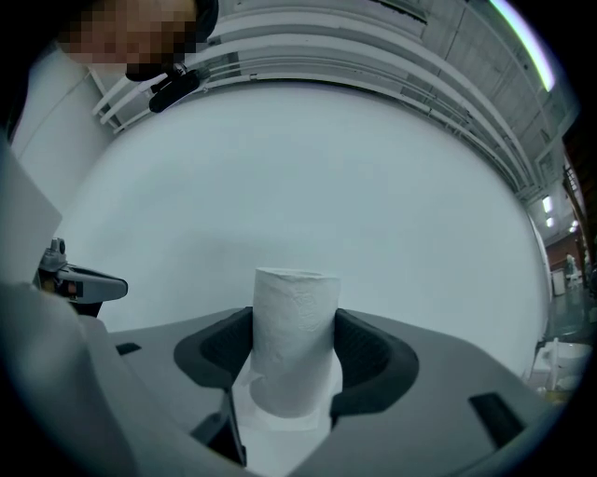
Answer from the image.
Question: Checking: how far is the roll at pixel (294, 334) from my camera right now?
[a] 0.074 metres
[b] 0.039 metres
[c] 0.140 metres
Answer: [a]

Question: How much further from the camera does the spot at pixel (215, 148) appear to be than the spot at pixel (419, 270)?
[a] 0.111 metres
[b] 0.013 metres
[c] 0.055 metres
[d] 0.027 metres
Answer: [a]

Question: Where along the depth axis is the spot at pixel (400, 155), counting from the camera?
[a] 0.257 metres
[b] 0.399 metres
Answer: [b]

